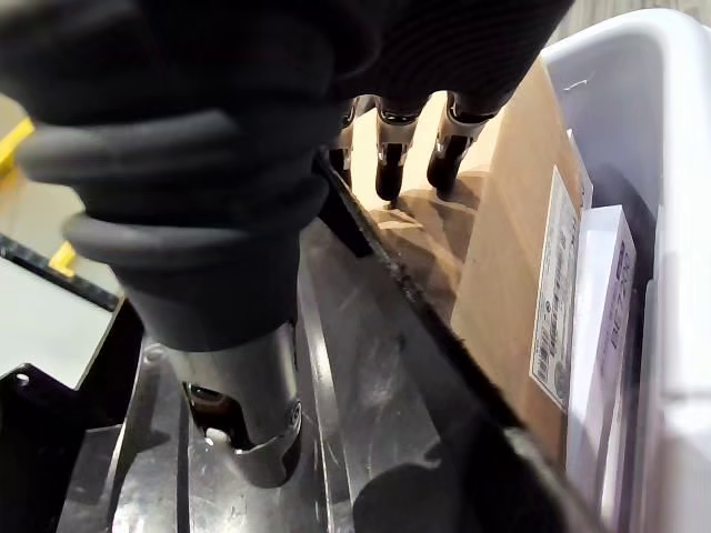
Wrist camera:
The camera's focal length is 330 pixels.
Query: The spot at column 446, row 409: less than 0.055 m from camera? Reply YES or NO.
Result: NO
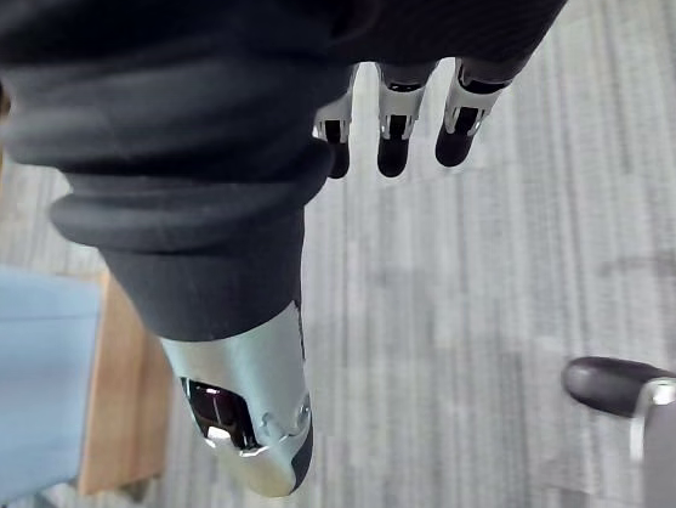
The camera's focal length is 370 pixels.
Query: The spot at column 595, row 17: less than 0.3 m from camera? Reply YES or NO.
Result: NO
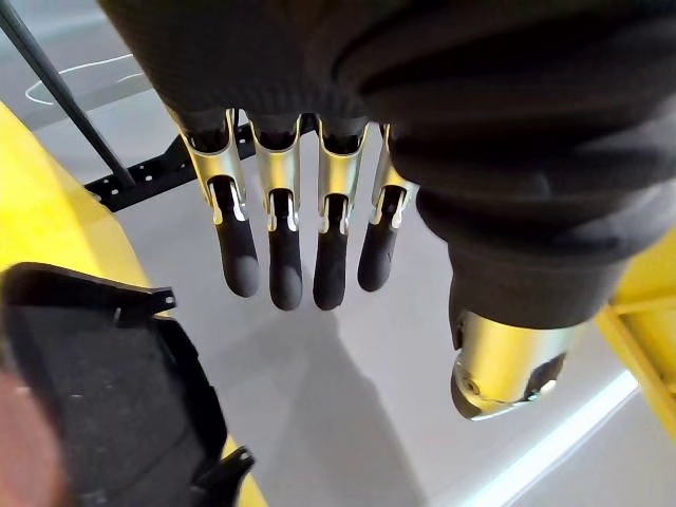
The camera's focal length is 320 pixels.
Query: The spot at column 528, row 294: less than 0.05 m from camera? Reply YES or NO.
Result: NO
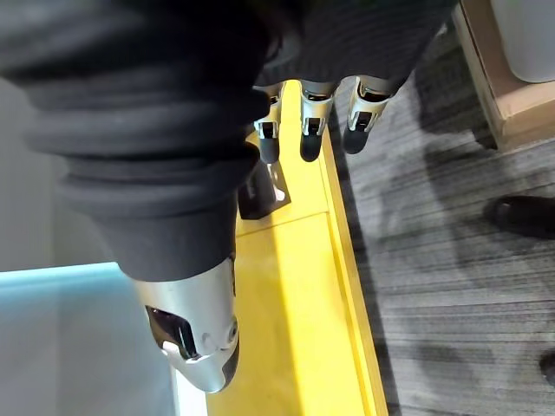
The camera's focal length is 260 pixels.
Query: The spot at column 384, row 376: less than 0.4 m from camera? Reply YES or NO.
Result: NO
